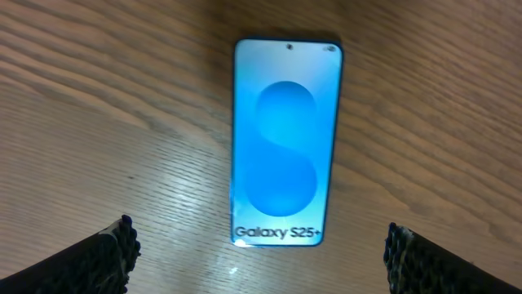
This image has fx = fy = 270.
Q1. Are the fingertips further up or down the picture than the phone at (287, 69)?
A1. down

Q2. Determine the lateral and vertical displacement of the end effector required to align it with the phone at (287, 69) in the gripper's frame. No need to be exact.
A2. right: 17 millimetres; up: 40 millimetres

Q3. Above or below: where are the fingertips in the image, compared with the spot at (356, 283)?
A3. above

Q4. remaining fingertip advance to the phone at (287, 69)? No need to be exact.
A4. 113 millimetres

